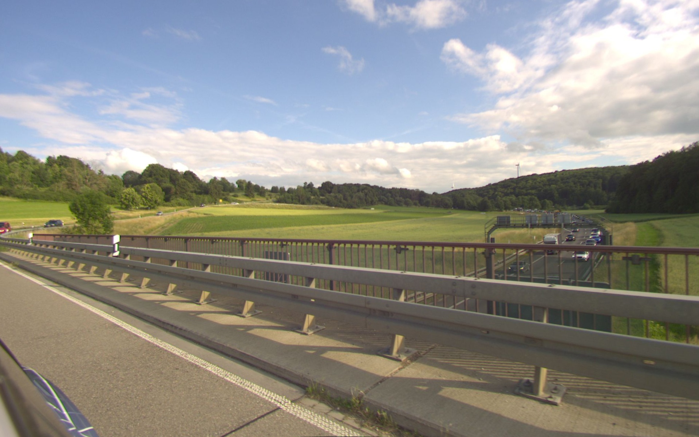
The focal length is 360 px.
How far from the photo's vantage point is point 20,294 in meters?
8.16

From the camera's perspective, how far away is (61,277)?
34.0ft

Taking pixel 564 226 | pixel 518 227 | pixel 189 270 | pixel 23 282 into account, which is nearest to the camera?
pixel 189 270

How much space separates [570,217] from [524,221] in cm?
538

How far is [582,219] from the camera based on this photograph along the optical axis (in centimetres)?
4391

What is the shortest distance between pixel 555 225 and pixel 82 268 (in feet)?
161

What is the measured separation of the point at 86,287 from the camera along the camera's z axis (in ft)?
27.3

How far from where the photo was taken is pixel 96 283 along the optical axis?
883cm

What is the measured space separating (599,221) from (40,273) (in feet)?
166

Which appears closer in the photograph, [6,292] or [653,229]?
[6,292]

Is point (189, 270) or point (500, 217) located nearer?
point (189, 270)

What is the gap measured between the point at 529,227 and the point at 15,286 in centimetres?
5030

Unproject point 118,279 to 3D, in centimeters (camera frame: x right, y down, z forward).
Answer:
(-552, 149, 888)

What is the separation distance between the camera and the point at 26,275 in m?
12.2

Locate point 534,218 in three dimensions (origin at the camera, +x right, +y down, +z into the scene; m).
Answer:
(25.28, 0.18, 48.13)

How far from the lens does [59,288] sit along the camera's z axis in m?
9.00

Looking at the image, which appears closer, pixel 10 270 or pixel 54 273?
pixel 54 273

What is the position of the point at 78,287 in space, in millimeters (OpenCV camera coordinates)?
(-6245, 1601, 8541)

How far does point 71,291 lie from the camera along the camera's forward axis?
852 cm

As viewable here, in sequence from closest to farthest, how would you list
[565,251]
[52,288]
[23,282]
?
1. [565,251]
2. [52,288]
3. [23,282]

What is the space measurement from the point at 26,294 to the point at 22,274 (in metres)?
5.93

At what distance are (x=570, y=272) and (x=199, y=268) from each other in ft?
23.9

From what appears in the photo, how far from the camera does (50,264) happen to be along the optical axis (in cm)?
1414
